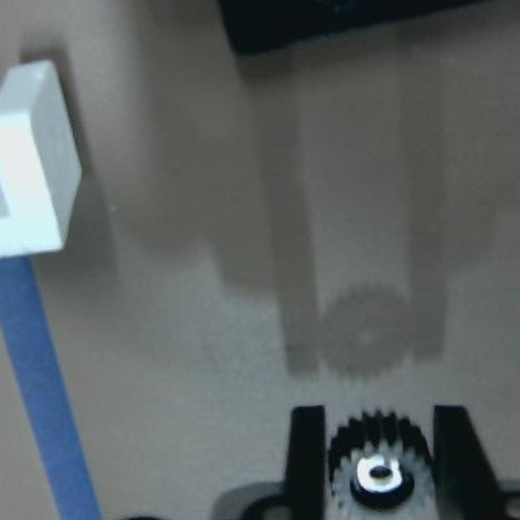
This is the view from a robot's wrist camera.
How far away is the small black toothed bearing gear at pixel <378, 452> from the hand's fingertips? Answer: About 1.5 centimeters.
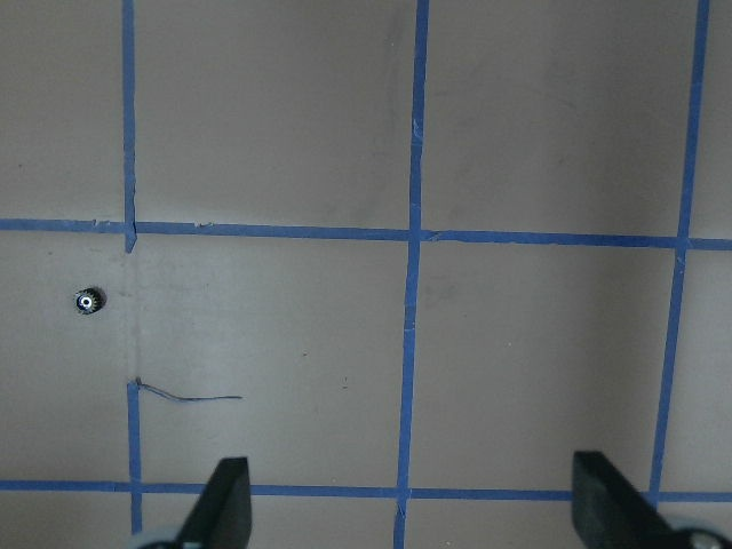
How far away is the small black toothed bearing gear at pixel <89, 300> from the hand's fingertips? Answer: About 39.4 centimeters.
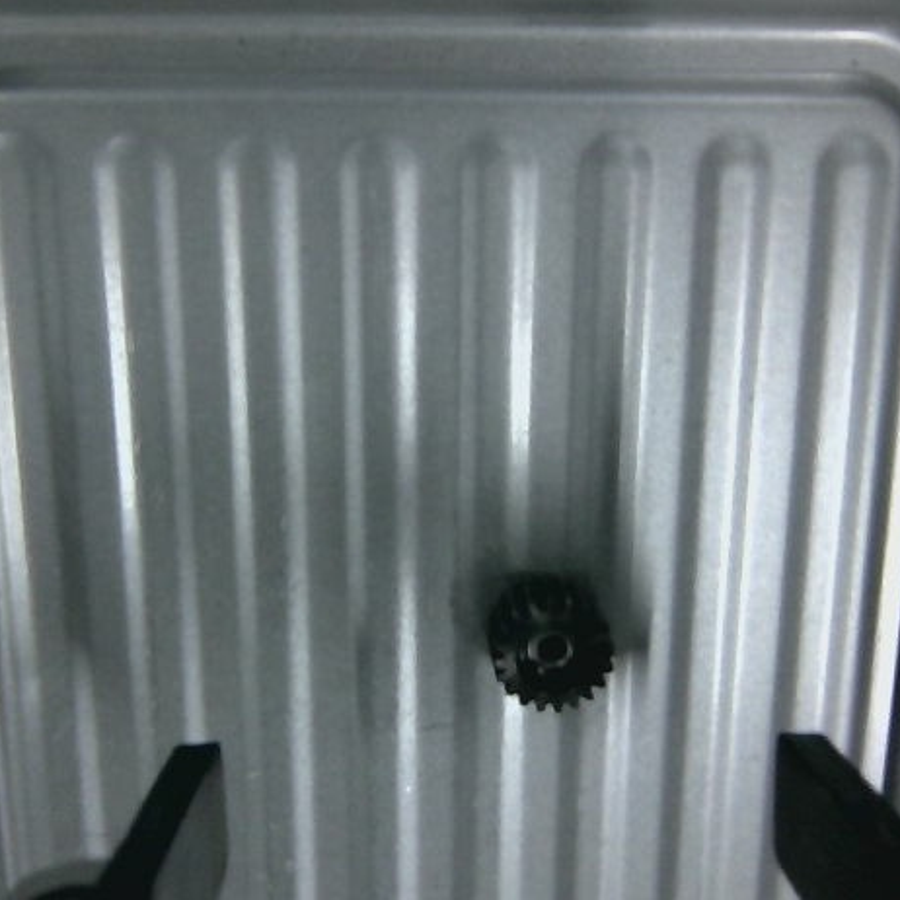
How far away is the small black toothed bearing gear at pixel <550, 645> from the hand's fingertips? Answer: About 2.3 centimeters.
